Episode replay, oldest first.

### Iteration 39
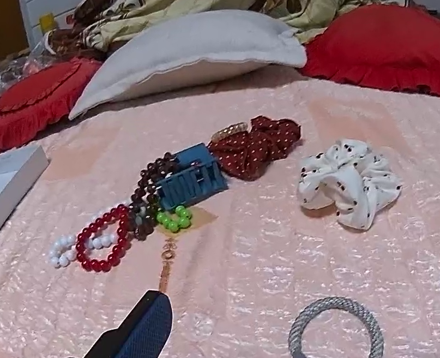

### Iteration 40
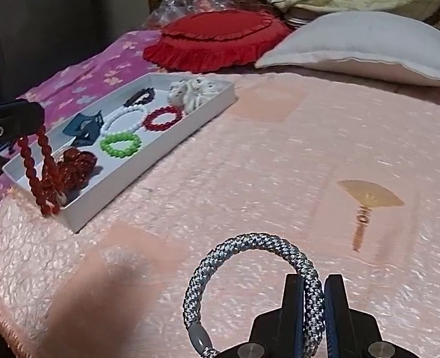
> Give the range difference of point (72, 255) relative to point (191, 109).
-18.4 centimeters.
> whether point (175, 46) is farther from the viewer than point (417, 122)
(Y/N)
Y.
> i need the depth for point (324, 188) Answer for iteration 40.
34.9 centimeters.
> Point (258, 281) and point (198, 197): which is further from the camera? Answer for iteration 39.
Point (198, 197).
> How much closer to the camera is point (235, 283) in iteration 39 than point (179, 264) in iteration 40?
6.5 centimeters.
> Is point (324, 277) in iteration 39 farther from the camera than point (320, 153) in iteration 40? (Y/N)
N.
